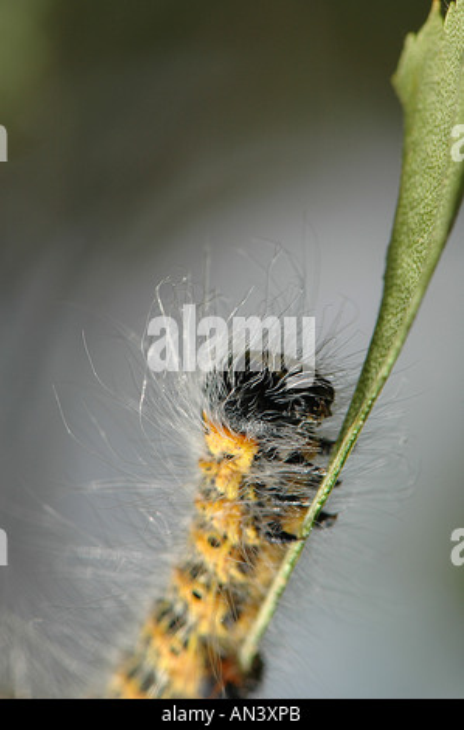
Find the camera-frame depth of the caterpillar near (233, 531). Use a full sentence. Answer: Relative to the camera, the caterpillar near (233, 531) sits at a depth of 1.9 inches.
